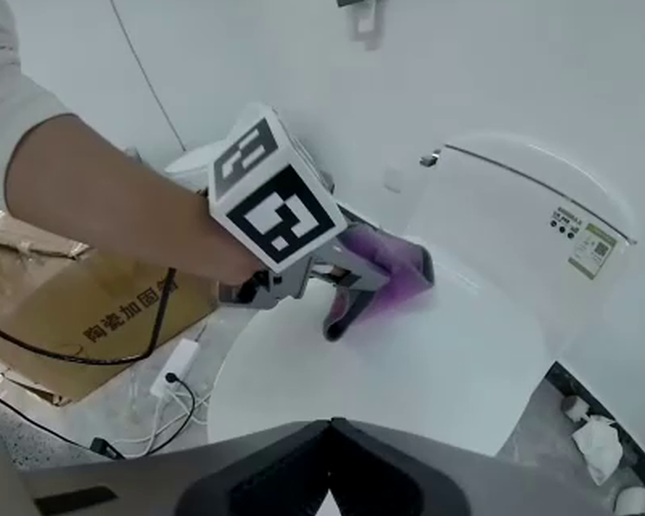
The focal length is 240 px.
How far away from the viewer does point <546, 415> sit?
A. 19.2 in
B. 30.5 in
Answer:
A. 19.2 in
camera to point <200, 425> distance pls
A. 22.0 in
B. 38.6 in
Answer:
A. 22.0 in
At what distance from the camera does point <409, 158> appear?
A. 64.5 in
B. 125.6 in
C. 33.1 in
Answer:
C. 33.1 in
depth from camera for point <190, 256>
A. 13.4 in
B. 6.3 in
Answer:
B. 6.3 in
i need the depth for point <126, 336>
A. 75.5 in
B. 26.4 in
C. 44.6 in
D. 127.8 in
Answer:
B. 26.4 in
